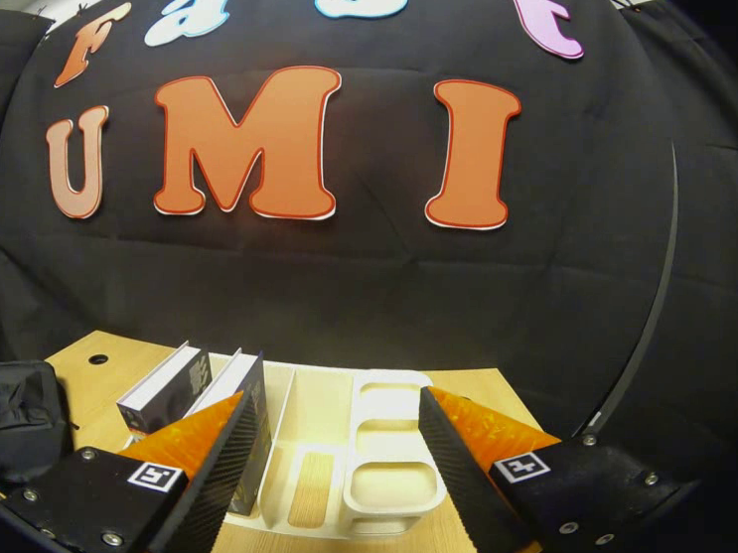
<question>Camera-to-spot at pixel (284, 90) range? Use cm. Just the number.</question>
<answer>46</answer>
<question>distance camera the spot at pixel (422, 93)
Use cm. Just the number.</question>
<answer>47</answer>
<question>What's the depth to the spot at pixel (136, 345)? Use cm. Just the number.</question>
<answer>66</answer>
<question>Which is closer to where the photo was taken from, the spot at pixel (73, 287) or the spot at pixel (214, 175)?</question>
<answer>spot at pixel (214, 175)</answer>
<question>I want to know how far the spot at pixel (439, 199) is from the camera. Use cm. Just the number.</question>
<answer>54</answer>
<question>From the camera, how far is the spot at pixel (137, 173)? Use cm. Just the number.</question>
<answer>50</answer>
